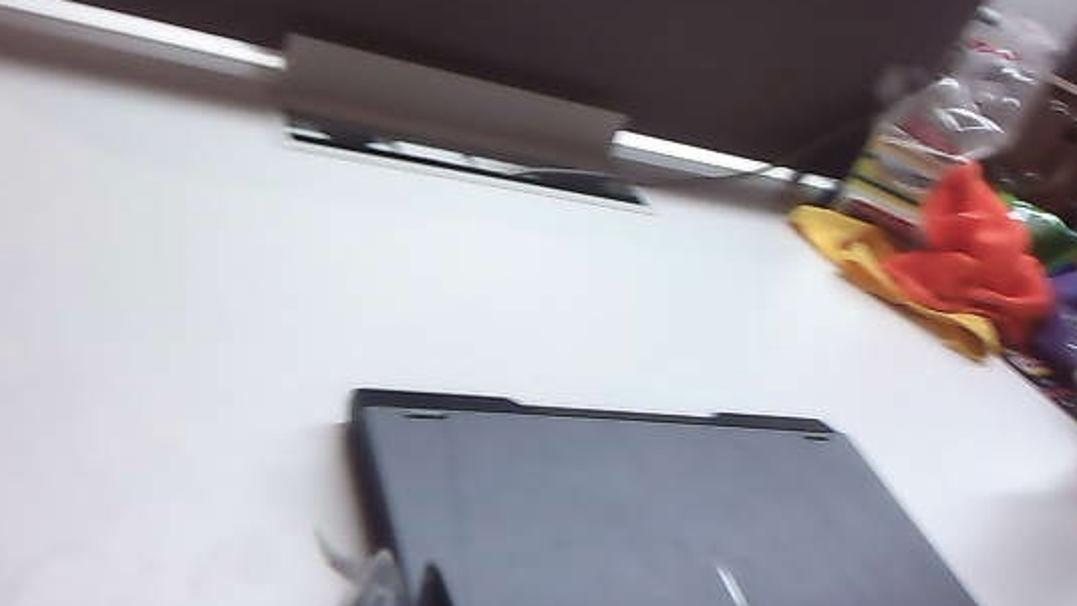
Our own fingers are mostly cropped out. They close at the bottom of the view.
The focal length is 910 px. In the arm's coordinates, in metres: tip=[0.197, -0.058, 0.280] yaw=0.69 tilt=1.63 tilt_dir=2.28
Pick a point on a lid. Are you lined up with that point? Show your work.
Lid: pixel (637, 552)
Where the gripper would land if lowered vertically: below the picture
Offset right in the picture ≈ 0.168 m
Offset up in the picture ≈ 0.289 m
Picture right, in the arm's axes = (cos(yaw), sin(yaw)) = (cos(0.69), sin(0.69)) = (0.771, 0.637)
Picture up, in the arm's axes = (-sin(yaw), cos(yaw)) = (-0.637, 0.771)
Move = offset right × picture right + offset up × picture up = 0.168 × (0.771, 0.637) + 0.289 × (-0.637, 0.771) = (-0.055, 0.330) m
New position = tip + move = (0.197, -0.058) + (-0.055, 0.330) = (0.142, 0.272) m
Length of the move = √((-0.055)² + 0.330²) = 0.335 m
Lined up (within 0.02 m)? 0.335 ≥ 0.02, so no
